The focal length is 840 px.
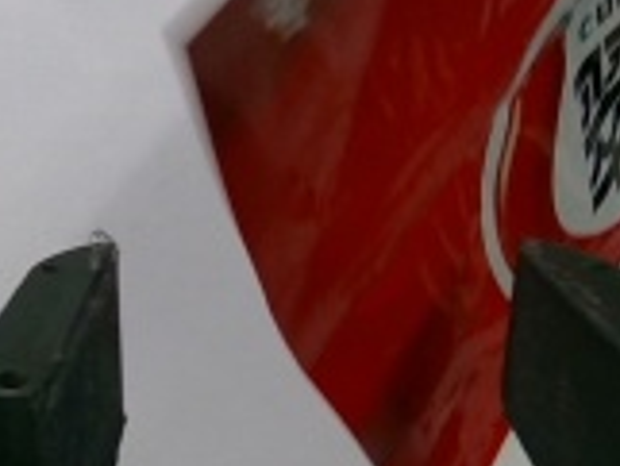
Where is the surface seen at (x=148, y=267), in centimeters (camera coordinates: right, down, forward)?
(-5.5, 1.2, 27.9)

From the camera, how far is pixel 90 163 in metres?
0.311

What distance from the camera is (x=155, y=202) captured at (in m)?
0.297

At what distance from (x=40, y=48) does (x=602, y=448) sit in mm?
324

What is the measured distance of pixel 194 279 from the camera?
0.903 ft

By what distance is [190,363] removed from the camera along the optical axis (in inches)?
10.10

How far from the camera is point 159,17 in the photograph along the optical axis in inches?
14.12

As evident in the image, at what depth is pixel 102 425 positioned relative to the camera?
0.292 ft

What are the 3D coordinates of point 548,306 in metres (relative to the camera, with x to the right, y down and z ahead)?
(0.025, 0.008, 0.091)

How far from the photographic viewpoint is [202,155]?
0.308m

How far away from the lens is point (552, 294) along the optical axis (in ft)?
0.297

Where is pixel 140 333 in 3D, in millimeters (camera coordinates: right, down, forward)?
(-55, 32, 264)

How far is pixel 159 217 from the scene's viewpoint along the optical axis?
0.958 ft
